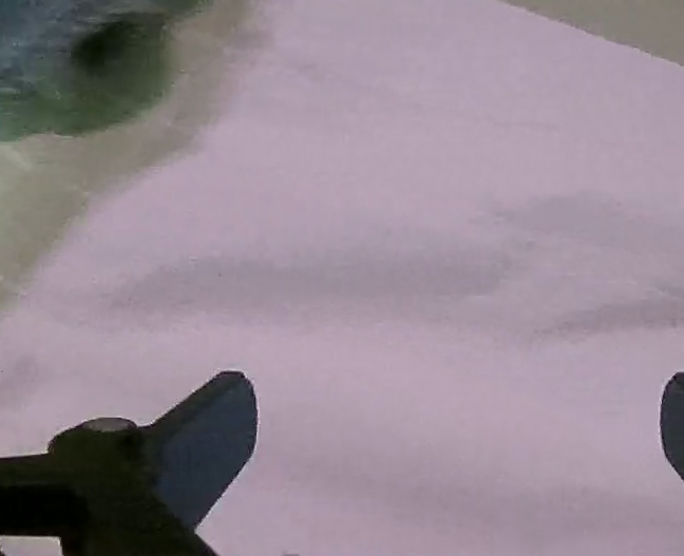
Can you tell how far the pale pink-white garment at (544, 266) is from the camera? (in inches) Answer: 11 inches.
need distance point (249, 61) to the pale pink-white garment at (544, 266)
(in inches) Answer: About 6 inches, straight-line.
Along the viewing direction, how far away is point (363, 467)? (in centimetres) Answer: The camera is 25 centimetres from point (363, 467).
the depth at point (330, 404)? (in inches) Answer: The camera is 10 inches from point (330, 404).
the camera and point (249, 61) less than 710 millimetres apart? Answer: yes
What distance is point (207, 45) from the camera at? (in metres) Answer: Roughly 0.33 metres.
